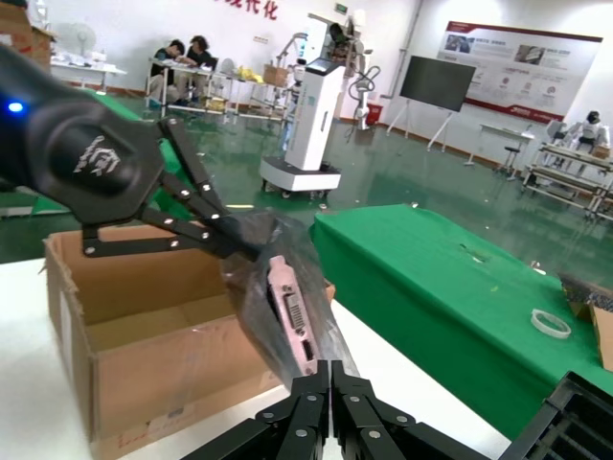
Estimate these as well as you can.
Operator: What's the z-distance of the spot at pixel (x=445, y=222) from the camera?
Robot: About 1.524 meters
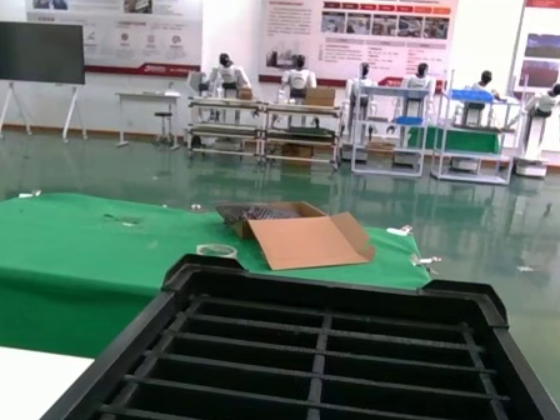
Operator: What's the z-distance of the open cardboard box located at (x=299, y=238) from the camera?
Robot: About 1.167 meters
